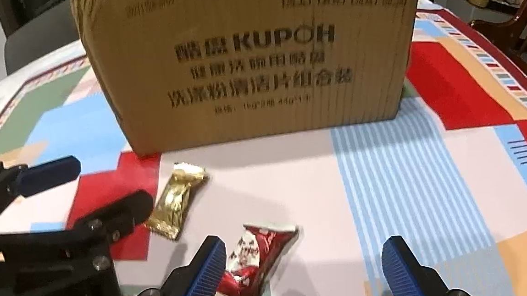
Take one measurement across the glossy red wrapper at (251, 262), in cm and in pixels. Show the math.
Actual size: about 2.4 cm
Opposite edges: (231, 252), (269, 271)
Size in pixels = sqrt((269 - 231)^2 + (271 - 252)^2) = 42 px
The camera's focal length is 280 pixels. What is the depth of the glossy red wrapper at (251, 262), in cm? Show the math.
Depth = focal length * actual size / size in pixels = 280 * 2.4 / 42 = 16.0 cm
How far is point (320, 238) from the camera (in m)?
0.177
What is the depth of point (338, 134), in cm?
23.2
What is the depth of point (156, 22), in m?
0.139
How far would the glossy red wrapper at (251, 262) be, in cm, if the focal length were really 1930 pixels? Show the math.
Depth = focal length * actual size / size in pixels = 1930 * 2.4 / 42 = 110.3 cm
